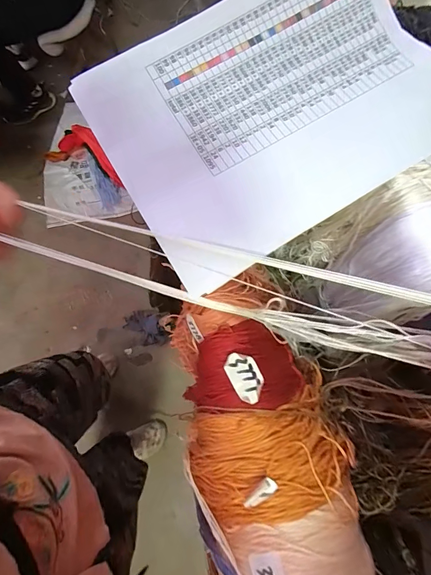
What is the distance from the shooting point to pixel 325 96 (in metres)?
0.279

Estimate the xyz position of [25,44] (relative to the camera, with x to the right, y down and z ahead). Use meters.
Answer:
(-0.932, -1.190, 1.407)

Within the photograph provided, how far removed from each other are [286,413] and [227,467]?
5.0 cm

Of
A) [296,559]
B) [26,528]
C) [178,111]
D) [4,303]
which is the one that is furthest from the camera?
[4,303]

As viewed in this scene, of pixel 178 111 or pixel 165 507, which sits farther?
pixel 165 507

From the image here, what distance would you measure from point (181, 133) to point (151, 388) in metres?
1.070

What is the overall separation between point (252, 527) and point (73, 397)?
1.517ft

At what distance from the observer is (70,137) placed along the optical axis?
1.354 metres

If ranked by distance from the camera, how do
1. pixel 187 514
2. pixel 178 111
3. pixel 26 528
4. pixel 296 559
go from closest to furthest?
pixel 296 559, pixel 178 111, pixel 26 528, pixel 187 514

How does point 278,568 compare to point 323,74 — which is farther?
point 323,74

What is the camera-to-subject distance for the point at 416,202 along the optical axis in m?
0.257

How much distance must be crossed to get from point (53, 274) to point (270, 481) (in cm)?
124.4

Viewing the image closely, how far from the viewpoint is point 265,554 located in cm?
22.7

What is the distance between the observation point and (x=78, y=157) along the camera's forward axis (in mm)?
1388

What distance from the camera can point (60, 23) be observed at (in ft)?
4.072

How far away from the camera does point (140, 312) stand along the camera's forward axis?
1.262m

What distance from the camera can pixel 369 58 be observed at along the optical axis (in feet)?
0.934

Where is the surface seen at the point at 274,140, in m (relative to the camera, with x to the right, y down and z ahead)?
(0.048, -0.125, 0.271)

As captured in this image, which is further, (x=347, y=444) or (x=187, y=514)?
(x=187, y=514)

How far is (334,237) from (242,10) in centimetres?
22.6

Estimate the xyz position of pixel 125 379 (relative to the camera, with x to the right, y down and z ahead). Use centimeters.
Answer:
(-32.0, 30.5, 121.0)

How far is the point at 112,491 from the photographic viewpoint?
525 mm

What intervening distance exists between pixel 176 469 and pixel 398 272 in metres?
1.114
